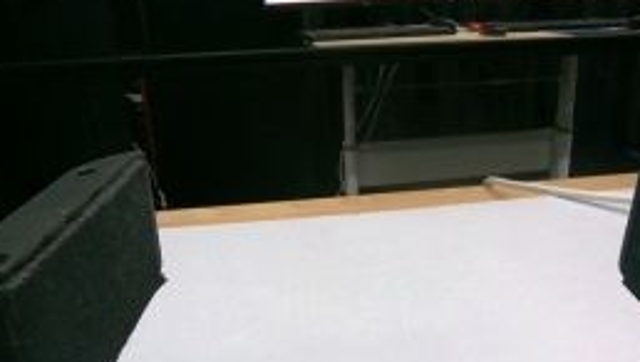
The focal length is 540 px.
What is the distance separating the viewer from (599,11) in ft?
6.115

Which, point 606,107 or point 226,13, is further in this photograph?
point 606,107

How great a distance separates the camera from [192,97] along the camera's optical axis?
206.7 centimetres

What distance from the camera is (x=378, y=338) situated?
0.880ft

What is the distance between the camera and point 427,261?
1.149 ft

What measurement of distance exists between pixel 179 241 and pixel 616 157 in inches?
92.15

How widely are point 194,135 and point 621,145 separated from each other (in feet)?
5.885

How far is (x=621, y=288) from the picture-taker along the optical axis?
300 millimetres

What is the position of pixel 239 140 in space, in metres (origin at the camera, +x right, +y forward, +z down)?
(-0.298, 2.029, -0.151)

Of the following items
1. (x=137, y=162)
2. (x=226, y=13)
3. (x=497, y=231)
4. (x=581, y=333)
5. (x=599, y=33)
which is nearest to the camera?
(x=137, y=162)

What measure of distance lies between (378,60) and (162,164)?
1279mm

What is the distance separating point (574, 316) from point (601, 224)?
14.2cm

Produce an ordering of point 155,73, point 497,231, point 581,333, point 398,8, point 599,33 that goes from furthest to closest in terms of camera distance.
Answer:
point 398,8 > point 599,33 > point 155,73 > point 497,231 > point 581,333

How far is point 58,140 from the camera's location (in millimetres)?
1405

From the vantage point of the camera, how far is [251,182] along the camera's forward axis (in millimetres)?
2055

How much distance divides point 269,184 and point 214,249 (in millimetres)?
1645

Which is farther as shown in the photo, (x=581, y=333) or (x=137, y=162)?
(x=581, y=333)

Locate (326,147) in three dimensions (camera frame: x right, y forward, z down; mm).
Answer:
(27, 2138, -131)

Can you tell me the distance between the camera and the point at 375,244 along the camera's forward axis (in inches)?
15.00

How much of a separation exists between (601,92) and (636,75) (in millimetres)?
153

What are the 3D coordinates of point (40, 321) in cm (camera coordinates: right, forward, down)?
(-3.5, 6.8, 1.7)

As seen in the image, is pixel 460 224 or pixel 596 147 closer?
pixel 460 224

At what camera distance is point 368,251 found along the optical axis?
0.369 m
